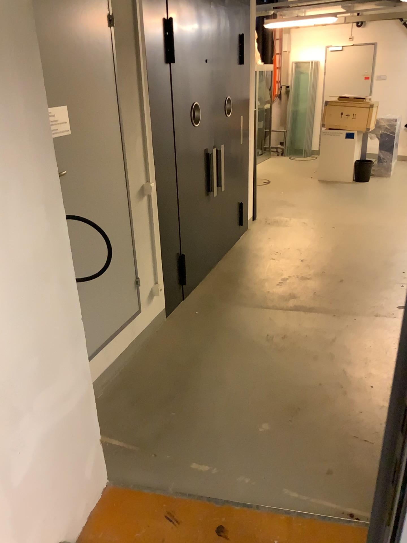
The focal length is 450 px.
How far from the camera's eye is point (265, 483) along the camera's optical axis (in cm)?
218

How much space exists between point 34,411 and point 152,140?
2.15 m

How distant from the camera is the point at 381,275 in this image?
439cm

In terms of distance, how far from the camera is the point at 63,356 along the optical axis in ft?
5.28

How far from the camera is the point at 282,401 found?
275 cm

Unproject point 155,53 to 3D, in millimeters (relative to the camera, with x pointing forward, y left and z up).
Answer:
(3049, 324, 1435)

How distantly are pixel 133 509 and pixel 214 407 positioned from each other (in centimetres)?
91

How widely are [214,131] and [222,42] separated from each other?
0.89 metres

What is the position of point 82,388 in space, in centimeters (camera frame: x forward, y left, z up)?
(177, 47, -48)

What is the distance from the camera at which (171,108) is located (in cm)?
343

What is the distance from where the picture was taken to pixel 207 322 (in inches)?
145

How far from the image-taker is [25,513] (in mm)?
1446

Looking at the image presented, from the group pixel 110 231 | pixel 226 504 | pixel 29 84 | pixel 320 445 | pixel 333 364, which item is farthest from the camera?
pixel 333 364

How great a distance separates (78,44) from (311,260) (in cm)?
323

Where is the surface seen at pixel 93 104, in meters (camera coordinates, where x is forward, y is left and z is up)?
(2.45, 0.59, 0.88)

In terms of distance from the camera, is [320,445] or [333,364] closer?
[320,445]

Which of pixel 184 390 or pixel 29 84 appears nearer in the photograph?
pixel 29 84

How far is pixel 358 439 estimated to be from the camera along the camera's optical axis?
96.5 inches

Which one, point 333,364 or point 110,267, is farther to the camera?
point 333,364

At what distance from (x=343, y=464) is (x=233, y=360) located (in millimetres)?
1072

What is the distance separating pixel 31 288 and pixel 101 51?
1661 mm

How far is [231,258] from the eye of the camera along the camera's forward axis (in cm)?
487

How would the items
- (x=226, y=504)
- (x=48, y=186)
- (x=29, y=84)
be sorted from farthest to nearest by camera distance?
1. (x=226, y=504)
2. (x=48, y=186)
3. (x=29, y=84)
